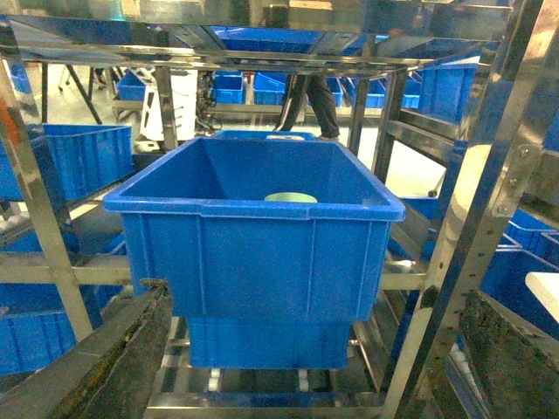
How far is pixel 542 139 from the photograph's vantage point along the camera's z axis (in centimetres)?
53.7

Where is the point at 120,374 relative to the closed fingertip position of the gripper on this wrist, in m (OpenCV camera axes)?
(-0.043, 0.010, -0.028)

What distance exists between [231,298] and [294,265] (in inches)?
3.70

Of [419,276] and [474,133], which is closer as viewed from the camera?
[474,133]

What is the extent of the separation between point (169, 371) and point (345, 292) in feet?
3.14

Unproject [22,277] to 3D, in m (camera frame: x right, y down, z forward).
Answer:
(-0.442, 0.103, 0.589)

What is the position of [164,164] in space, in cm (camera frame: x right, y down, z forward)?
(-19.8, -8.6, 57.8)

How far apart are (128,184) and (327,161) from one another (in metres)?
0.51

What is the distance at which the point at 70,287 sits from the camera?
1.988ft

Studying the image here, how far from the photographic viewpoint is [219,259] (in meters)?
0.42

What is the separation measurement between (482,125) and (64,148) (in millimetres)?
894

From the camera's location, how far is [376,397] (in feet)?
2.81

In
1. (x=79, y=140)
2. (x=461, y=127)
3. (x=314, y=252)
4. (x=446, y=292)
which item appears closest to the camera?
(x=314, y=252)

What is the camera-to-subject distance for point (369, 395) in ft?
2.83

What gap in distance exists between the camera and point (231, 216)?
39.0 centimetres

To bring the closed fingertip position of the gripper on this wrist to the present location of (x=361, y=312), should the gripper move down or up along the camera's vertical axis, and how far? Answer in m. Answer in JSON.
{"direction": "down", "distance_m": 0.105}

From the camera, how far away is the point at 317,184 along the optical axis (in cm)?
86.4

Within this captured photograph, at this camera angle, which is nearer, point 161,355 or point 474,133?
point 161,355

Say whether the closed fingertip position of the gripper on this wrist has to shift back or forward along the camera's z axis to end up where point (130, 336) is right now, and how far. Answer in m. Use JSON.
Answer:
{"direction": "back", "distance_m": 0.025}

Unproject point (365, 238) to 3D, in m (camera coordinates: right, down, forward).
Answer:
(0.097, 0.027, 0.420)

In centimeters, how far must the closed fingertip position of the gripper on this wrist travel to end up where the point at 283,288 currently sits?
35.2

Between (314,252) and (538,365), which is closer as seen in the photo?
(538,365)

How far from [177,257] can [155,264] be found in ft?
0.10

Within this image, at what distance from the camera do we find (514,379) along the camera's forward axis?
79mm

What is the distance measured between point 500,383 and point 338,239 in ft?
1.10

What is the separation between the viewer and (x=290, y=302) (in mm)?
456

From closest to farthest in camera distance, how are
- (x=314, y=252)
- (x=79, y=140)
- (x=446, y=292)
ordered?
(x=314, y=252) → (x=446, y=292) → (x=79, y=140)
